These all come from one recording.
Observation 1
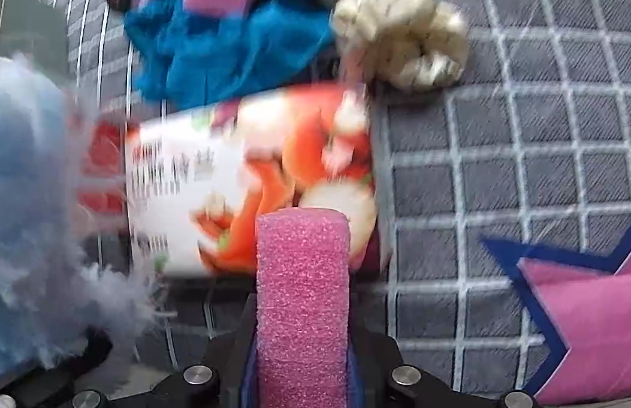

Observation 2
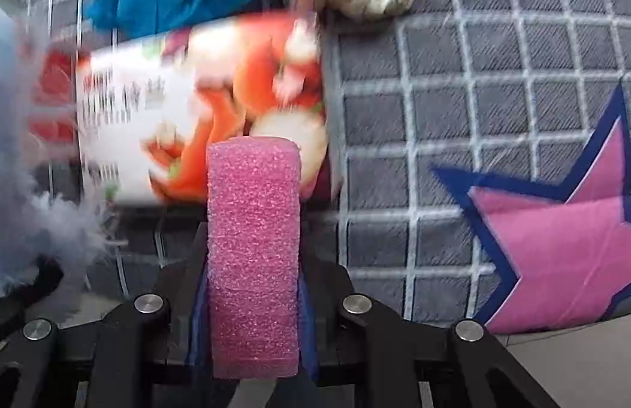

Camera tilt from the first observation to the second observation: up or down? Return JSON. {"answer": "down"}
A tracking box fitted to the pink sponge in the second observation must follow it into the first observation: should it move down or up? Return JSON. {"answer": "down"}
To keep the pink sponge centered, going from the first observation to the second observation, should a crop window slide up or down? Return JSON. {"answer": "up"}
